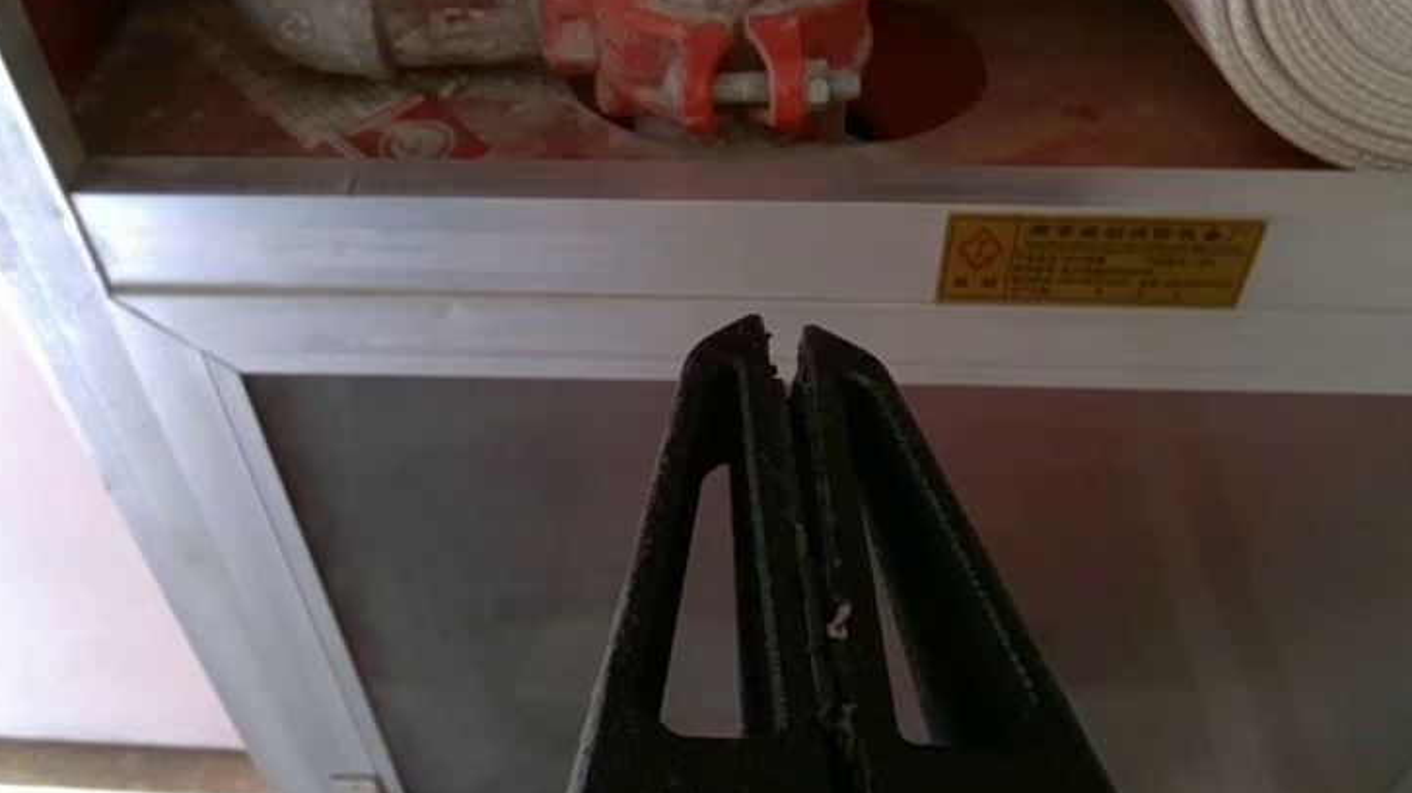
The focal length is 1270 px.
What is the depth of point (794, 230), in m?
0.37
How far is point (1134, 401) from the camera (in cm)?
40.9
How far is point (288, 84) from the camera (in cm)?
42.9
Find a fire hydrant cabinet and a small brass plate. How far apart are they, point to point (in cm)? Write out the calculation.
Fire hydrant cabinet: at (633, 261), depth ≈ 38.1 cm
Small brass plate: at (1099, 261), depth ≈ 36.6 cm
Gap across the image ≈ 13.6 cm
Depth gap = 38.1 - 36.6 = 1.5 cm
Straight-line distance = √(gap across the image² + depth gap²) = √(13.6² + 1.5²) = 13.7 cm
